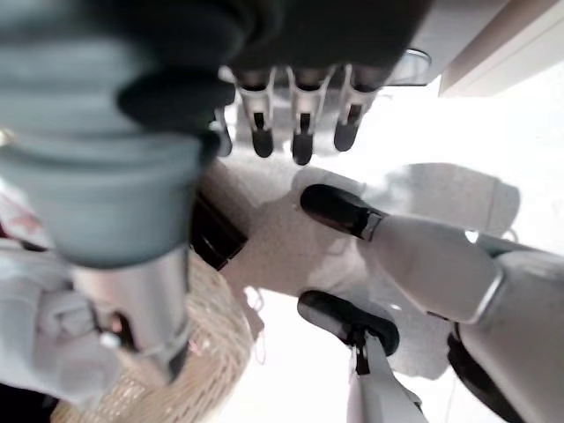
[request] How far back from the lens is the point at (530, 136)? Give it in cm.
[reply] Looking through the camera, the point at (530, 136) is about 50 cm away.
[request] Please identify which of the point at (548, 146) and the point at (419, 367) is nearest the camera.
[reply] In the comparison between the point at (548, 146) and the point at (419, 367), the closer to the camera is the point at (548, 146).
[request] I need the actual distance from the point at (406, 118) to the point at (419, 367), not the on-screen one. Give it in cm.
[reply] A straight line from the point at (406, 118) to the point at (419, 367) would be 51 cm long.
[request] From where this photo was taken, how far away is the point at (127, 226)? Give it in cm.
[reply] The range from the camera to the point at (127, 226) is 7 cm.
[request] Not the pixel distance, the real one: how far is the point at (127, 226) from the point at (336, 386)? Give it in cm.
[reply] The direct distance between the point at (127, 226) and the point at (336, 386) works out to 70 cm.
[request] 20 cm: is the point at (392, 271) farther than that from the camera? Reply YES or NO.
[reply] YES.
